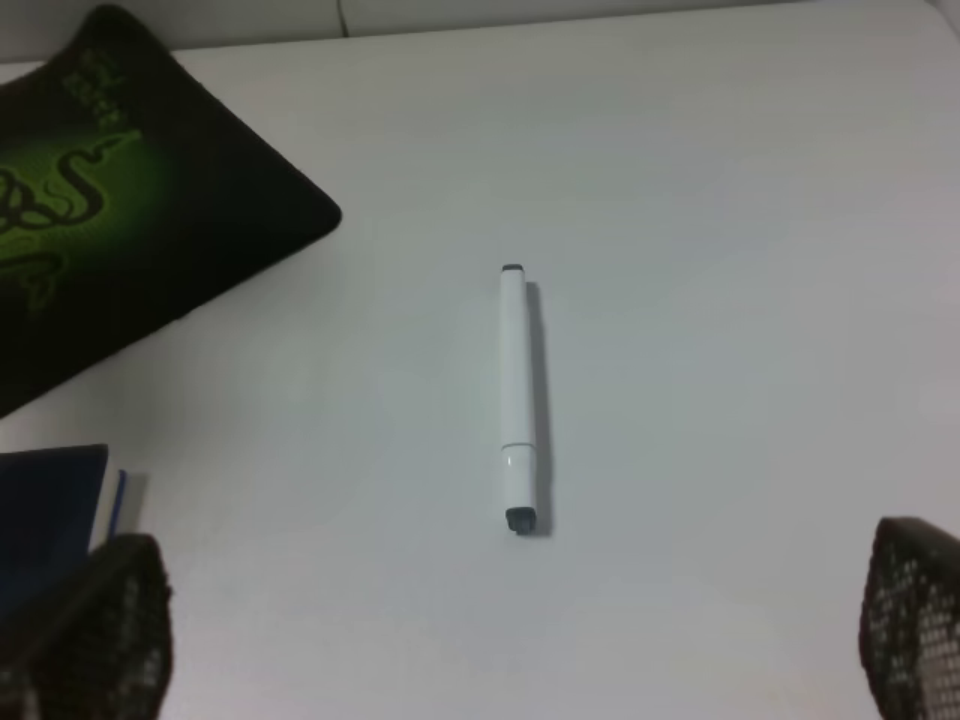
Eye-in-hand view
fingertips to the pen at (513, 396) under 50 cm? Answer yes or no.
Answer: yes
